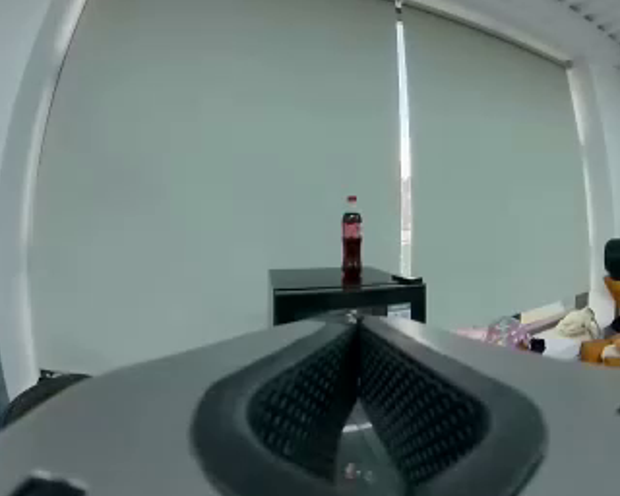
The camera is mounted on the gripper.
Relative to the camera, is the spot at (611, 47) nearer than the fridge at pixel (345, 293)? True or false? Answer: False
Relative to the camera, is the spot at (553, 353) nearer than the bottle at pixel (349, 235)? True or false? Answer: False
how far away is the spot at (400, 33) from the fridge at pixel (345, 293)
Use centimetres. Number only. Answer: 146.2
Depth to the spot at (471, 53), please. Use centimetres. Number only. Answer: 136.6
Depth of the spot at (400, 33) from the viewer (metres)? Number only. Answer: 1.270
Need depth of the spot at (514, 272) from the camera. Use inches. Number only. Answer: 59.4
